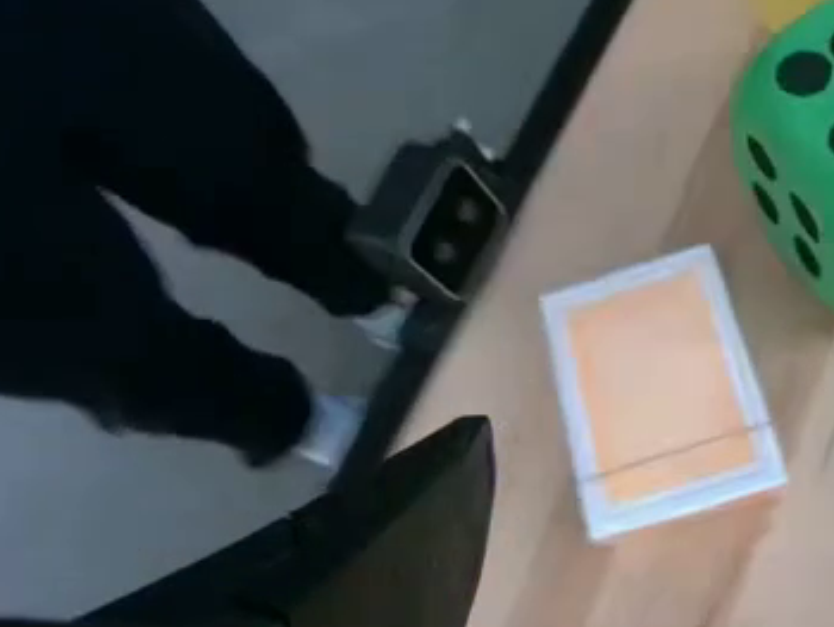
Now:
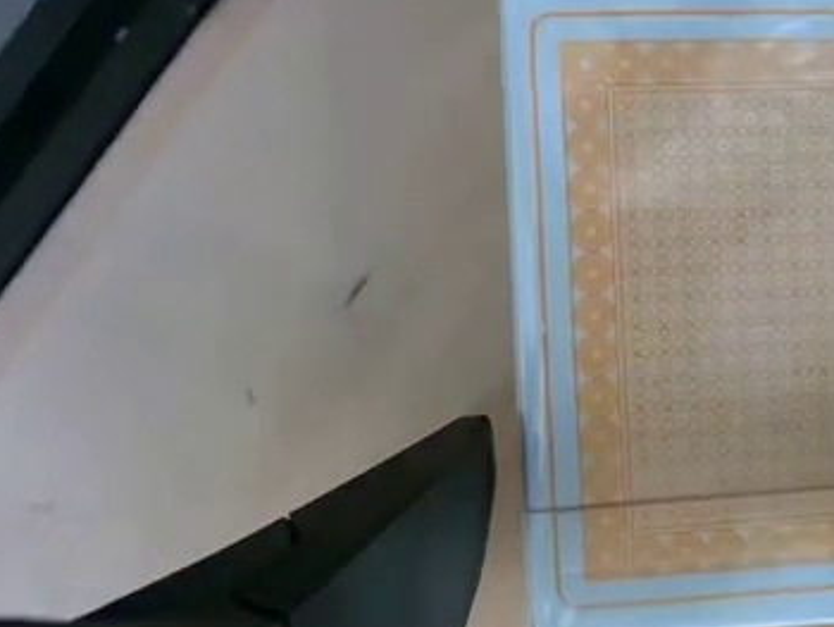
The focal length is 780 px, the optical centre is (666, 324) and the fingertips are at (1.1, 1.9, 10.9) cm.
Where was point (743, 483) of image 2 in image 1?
[666, 448]
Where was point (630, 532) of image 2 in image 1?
[625, 481]
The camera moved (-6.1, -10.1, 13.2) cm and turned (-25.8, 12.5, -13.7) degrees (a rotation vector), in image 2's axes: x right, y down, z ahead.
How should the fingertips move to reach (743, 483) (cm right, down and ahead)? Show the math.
Same point in image 1: (666, 448)
Lens distortion: small
Corrected for the turn = (666, 448) rotated by (25.8, -12.5, 13.7) degrees = (502, 64)
Shift in y = 64 - 483 = -419 px
Pixels from centre = 64 - 324 = -260 px
Depth = (focal length * move down - pixels from centre * move ahead) / shift = (780 * (-10.1) - (-260) * 13.2) / (-419) = (-7878 - (-3432)) / (-419) = -4446 / (-419) = 10.6 cm
Right of the camera = (x - centre x) * depth / focal length = (743 - 666) * 10.6 / 780 = 1.0 cm
Down from the camera = (y - centre y) * depth / focal length = (483 - 324) * 10.6 / 780 = 2.2 cm
From the fingertips = (right, down, depth) - fingertips = (1.0, 2.2, 10.6) - (1.1, 1.9, 10.9) = (-0.1, 0.3, -0.3) cm
Between the fingers? yes
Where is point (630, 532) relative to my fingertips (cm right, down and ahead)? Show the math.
Same point in image 1: (625, 481)
Lens distortion: small
Corrected for the turn = (625, 481) rotated by (25.8, -12.5, 13.7) degrees = (452, 87)
Shift in y = 87 - 532 = -445 px
Pixels from centre = 87 - 324 = -237 px
Depth = (focal length * move down - pixels from centre * move ahead) / shift = (780 * (-10.1) - (-237) * 13.2) / (-445) = (-7878 - (-3128.4)) / (-445) = -4749.6 / (-445) = 10.7 cm
Right of the camera = (x - centre x) * depth / focal length = (630 - 666) * 10.7 / 780 = -0.5 cm
Down from the camera = (y - centre y) * depth / focal length = (532 - 324) * 10.7 / 780 = 2.9 cm
From the fingertips = (right, down, depth) - fingertips = (-0.5, 2.9, 10.7) - (1.1, 1.9, 10.9) = (-1.6, 1.0, -0.2) cm
Between the fingers? yes
